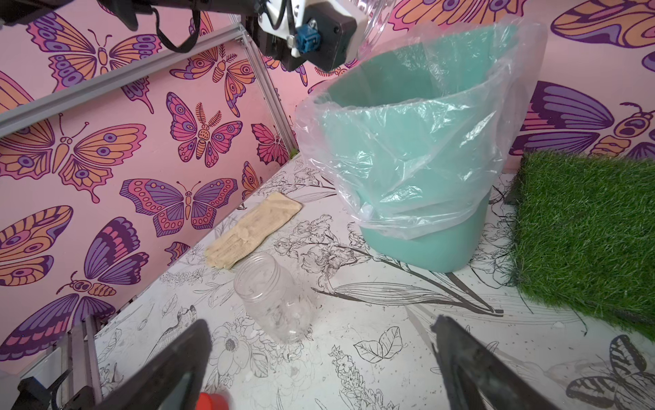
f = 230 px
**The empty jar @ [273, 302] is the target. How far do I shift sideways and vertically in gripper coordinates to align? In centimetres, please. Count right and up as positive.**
(-6.4, -15.3)

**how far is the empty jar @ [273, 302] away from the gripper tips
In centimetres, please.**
22.2

